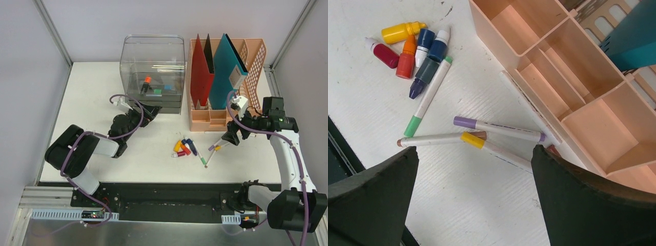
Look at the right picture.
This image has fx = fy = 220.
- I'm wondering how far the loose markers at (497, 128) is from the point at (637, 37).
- 173 millimetres
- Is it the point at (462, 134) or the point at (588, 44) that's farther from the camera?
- The point at (462, 134)
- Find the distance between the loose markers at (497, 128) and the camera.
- 293 millimetres
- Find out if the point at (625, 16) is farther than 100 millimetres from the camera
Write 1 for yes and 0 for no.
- 1
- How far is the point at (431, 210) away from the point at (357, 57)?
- 246 millimetres
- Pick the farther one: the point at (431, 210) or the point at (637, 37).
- The point at (431, 210)
